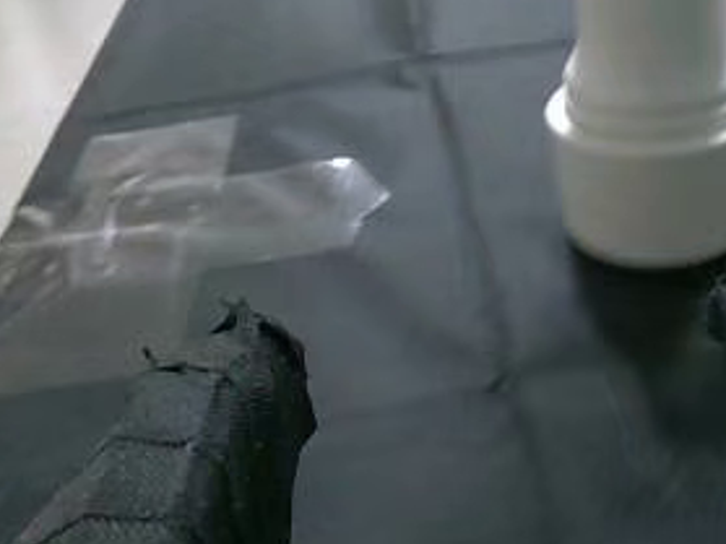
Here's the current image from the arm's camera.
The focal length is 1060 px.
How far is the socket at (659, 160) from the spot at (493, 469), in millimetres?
around 86 mm
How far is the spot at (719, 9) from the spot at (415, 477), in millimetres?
around 125 mm
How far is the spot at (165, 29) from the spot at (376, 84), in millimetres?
around 142 mm
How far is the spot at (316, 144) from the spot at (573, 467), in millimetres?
around 178 mm
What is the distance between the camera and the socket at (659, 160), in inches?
around 9.7 in
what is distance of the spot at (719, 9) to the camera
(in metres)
around 0.236 m
